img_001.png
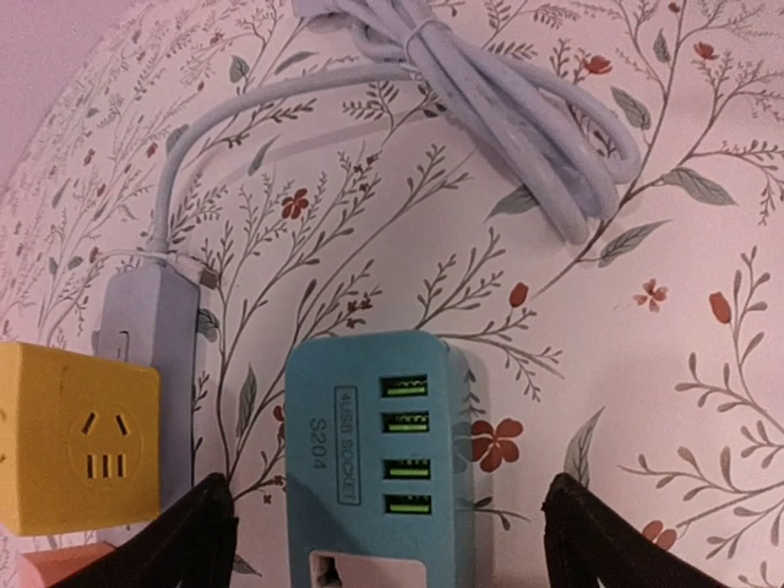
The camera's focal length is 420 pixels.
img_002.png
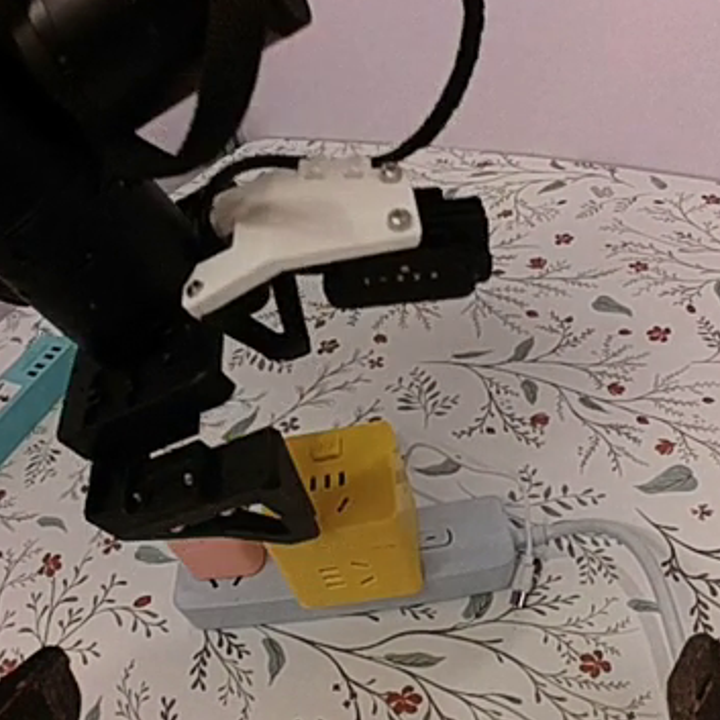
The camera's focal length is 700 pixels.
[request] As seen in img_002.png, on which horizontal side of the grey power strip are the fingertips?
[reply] left
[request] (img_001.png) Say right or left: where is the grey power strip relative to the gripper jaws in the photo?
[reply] left
